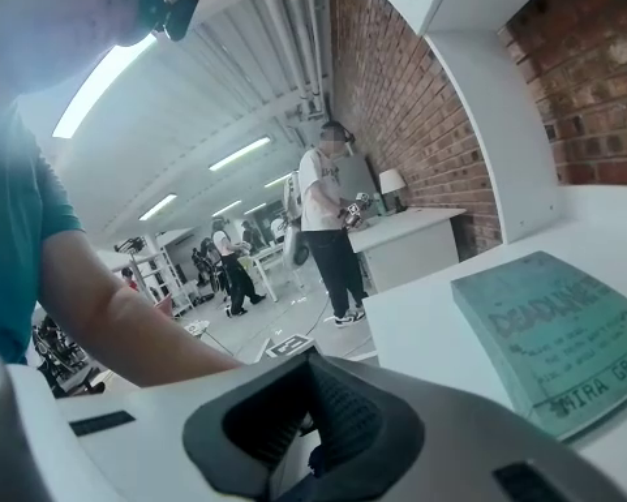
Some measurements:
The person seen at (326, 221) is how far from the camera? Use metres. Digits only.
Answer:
1.4
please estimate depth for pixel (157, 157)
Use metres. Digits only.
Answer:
2.5
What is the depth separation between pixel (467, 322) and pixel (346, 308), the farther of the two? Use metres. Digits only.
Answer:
1.5
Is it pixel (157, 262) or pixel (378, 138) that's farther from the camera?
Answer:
pixel (157, 262)
